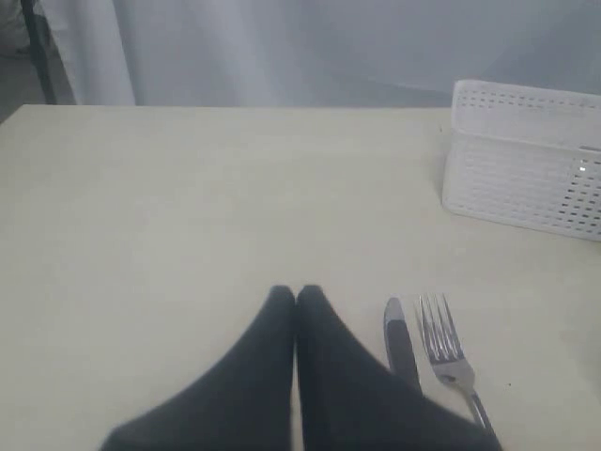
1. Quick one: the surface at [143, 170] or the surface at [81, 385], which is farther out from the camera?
The surface at [143, 170].
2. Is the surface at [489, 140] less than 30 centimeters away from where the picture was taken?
No.
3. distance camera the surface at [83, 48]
77.7 centimeters.
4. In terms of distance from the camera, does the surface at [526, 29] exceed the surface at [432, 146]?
Yes.
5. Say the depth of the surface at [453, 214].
46.6 centimeters.
